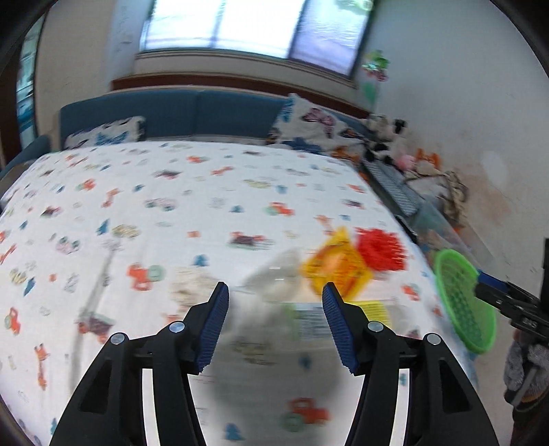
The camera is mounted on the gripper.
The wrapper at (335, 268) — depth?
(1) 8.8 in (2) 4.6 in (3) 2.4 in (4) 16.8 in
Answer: (1)
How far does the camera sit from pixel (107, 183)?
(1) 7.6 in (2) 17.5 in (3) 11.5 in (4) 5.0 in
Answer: (3)
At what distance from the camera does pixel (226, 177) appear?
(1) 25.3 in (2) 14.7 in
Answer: (2)
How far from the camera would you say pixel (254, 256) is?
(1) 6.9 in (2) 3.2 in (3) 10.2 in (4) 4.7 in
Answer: (3)
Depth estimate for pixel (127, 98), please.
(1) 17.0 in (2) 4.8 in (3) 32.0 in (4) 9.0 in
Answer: (3)
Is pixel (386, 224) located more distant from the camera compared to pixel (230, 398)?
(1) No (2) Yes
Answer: (2)
